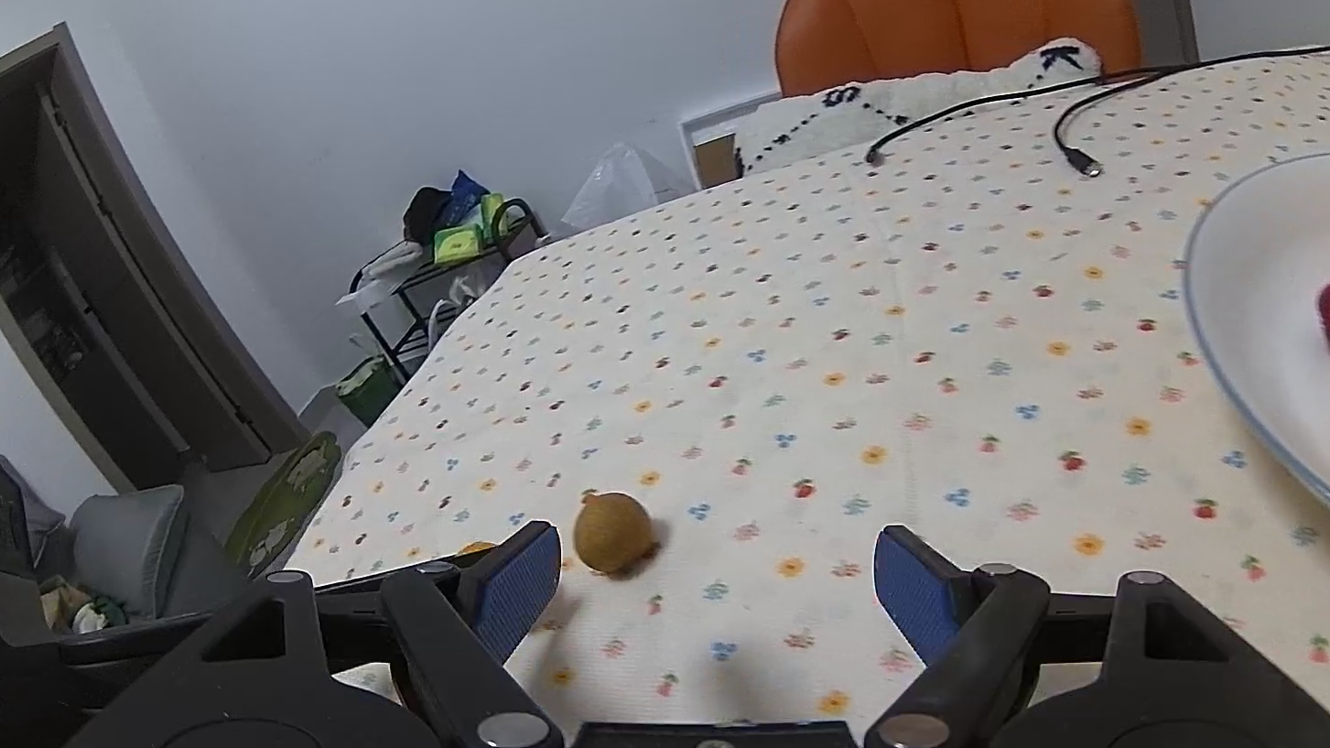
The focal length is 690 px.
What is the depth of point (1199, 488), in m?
0.16
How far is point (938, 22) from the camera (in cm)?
76.8
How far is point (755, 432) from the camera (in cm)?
26.1
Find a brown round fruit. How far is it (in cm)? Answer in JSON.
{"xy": [614, 531], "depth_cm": 22.3}
